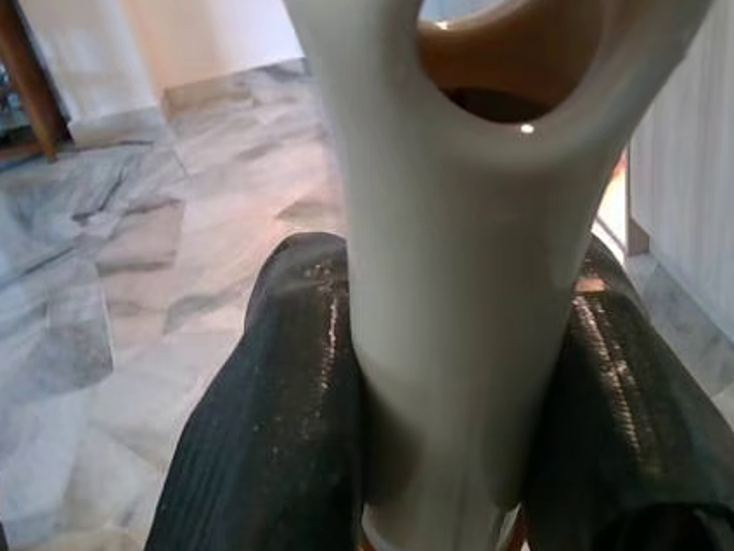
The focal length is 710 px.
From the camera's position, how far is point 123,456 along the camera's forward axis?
117.4cm

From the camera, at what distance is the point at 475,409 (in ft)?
0.223

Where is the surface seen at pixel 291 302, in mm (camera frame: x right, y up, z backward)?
(-8, -3, -74)

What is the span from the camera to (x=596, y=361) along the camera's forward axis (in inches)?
2.75

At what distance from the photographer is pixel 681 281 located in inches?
46.26

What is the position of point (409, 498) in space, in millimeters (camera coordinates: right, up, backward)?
(5, -24, -79)

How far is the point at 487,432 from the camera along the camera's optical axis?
70 mm

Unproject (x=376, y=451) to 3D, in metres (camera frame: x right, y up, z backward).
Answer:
(0.001, -0.018, -0.074)

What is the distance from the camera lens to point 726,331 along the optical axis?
42.39 inches

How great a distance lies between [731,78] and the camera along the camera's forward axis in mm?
858

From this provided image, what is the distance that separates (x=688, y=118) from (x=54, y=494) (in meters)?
1.115

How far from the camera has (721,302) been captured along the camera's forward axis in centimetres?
102.5

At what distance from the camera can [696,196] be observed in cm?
102.2

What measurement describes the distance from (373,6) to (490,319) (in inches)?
1.10
